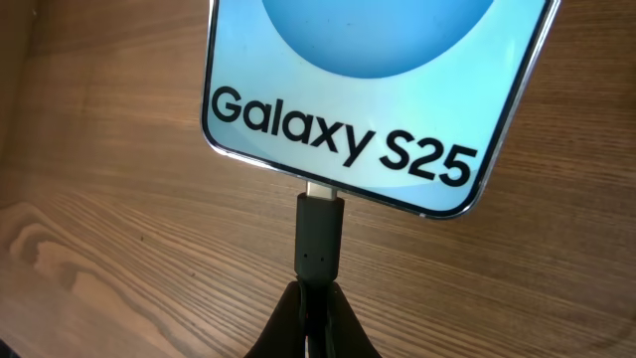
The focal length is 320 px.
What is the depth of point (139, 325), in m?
0.405
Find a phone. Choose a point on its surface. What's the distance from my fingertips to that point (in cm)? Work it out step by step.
Where the fingertips would meet: at (314, 296), depth: about 9.5 cm
Phone: at (363, 89), depth: about 7.1 cm
Ahead = object depth - fingertip depth = 7.1 - 9.5 = -2.4 cm
Right of the fingertips: about 1.1 cm
Down from the fingertips: about -5.4 cm
Distance = sqrt(ahead^2 + right^2 + down^2) = sqrt((-2.4)^2 + 1.1^2 + (-5.4)^2) = 6.0 cm
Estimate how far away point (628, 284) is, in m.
0.205
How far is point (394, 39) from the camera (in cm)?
6.7
